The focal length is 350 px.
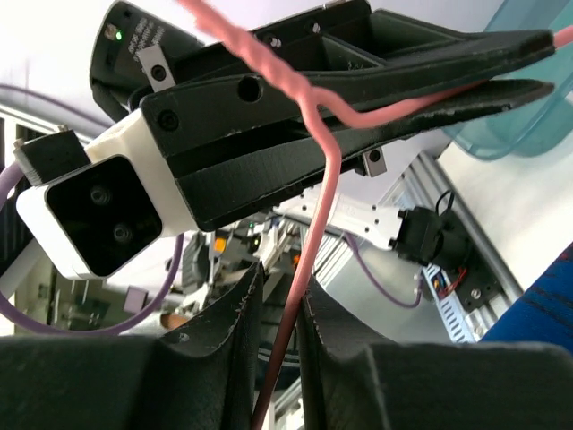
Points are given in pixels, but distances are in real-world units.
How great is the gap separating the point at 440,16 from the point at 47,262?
4963mm

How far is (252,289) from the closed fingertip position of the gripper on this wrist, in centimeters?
4.1

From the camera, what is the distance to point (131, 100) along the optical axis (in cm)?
20.1

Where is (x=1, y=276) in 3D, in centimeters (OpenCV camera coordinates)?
(-308.0, 62.9, 374.5)

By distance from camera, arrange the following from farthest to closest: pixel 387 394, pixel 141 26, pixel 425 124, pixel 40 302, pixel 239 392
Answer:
pixel 40 302
pixel 141 26
pixel 425 124
pixel 239 392
pixel 387 394

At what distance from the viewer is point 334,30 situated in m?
0.142

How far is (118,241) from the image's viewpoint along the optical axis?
146mm

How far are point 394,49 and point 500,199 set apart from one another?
0.530 m

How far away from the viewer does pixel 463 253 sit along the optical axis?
1.877 feet

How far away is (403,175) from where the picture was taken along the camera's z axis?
2.793 feet

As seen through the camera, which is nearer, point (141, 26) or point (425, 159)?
point (141, 26)

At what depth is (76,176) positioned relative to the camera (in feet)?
0.443

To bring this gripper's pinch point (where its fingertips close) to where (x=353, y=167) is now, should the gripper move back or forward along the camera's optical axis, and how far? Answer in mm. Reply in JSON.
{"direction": "forward", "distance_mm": 29}

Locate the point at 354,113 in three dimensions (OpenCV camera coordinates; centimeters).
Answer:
(2.0, -3.1, 10.2)

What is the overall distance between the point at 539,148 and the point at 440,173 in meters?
0.232

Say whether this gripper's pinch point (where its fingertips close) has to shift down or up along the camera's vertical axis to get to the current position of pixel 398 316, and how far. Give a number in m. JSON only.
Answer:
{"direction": "down", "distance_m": 0.178}

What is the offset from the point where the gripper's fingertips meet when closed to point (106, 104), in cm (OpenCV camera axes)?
(-10.2, -8.7, 5.6)

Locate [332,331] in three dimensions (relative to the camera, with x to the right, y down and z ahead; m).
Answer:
(0.010, 0.025, 0.078)

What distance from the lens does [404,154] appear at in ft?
2.718

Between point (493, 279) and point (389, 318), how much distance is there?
26.0 centimetres

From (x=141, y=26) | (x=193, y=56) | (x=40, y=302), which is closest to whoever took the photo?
(x=193, y=56)

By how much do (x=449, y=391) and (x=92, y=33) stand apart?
2.736ft

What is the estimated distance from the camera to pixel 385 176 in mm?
861

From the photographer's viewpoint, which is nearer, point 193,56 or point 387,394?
point 387,394

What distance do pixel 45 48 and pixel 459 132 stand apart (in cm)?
80.9

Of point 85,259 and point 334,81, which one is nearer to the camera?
point 334,81

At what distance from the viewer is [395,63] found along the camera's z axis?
4.10 inches
